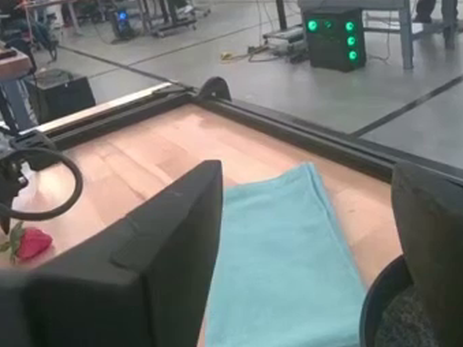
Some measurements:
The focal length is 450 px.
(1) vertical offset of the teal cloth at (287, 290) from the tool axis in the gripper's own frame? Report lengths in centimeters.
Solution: Down 18.2cm.
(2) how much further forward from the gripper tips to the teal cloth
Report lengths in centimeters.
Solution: 16.7cm.
